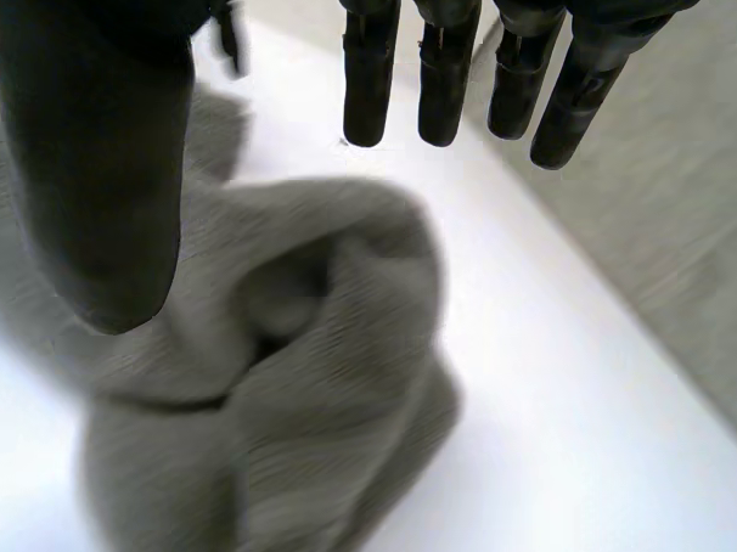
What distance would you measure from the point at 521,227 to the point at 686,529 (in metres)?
0.40

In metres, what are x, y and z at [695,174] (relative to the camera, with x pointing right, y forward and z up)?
(0.420, 0.615, 0.131)

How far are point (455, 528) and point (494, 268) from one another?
12.40 inches

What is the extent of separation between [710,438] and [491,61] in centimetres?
72.0

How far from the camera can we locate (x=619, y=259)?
683 mm

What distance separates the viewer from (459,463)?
349 mm

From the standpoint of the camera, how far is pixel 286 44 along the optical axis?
0.78 metres

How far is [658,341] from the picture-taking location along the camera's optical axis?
0.63m

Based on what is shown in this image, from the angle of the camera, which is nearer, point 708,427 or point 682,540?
point 682,540

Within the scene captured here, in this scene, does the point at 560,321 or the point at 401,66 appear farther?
the point at 401,66

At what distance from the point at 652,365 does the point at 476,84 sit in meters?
0.62

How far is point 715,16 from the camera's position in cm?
61.4

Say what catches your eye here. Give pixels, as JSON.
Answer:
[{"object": "towel", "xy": [307, 388]}]

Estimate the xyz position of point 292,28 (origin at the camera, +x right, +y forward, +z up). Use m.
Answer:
(-0.130, 0.814, 0.425)

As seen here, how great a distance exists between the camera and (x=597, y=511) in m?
0.37

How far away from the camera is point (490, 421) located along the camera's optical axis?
1.279 ft

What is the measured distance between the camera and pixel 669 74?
652mm

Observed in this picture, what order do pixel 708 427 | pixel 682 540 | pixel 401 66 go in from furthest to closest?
pixel 401 66
pixel 708 427
pixel 682 540
